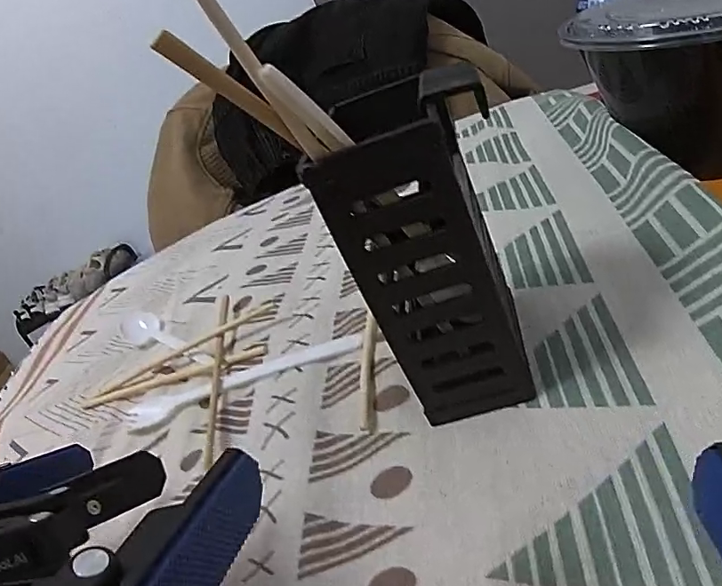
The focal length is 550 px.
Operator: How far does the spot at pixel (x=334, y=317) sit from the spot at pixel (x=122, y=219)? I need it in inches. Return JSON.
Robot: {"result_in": 74.5}
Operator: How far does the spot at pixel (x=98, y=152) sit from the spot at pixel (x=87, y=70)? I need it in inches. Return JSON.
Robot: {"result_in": 12.0}
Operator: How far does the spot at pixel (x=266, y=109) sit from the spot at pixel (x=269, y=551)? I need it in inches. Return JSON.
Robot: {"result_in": 6.7}
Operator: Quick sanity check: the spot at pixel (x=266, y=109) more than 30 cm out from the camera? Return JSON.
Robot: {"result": false}
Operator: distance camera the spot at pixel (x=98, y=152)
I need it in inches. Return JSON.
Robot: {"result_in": 71.6}
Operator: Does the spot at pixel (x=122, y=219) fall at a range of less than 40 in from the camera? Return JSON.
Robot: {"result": false}
